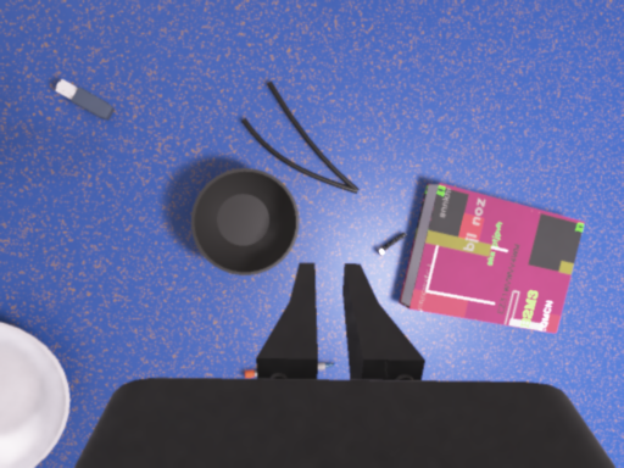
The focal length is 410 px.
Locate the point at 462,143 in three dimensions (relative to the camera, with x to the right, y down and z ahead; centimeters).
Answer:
(17.5, -10.5, 47.5)

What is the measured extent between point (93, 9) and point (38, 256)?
0.750 feet

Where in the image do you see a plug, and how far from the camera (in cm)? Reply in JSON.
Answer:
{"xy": [85, 100], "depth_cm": 36.0}

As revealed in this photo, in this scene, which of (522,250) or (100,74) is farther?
(522,250)

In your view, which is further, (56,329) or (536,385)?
(56,329)

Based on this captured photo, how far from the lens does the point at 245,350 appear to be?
0.434 metres

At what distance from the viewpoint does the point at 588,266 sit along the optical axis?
542mm

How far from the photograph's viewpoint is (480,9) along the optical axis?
46.3 cm

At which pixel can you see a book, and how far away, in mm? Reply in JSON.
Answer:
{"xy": [490, 260], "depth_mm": 471}

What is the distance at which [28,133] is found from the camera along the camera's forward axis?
0.363 meters

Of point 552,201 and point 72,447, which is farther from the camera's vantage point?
point 552,201

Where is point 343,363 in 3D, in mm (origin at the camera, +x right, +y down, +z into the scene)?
(35, 148, 465)

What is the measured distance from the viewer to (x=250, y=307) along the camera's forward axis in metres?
0.431

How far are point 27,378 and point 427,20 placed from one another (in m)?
0.541

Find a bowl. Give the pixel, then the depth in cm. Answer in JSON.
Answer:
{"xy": [245, 222], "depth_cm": 41.6}

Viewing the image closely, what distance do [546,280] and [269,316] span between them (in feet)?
1.099

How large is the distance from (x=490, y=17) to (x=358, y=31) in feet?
0.534

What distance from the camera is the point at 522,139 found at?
1.624 feet

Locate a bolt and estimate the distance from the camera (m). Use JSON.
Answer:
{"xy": [390, 244], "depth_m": 0.457}

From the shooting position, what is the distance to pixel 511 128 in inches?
19.27

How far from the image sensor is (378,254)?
462mm
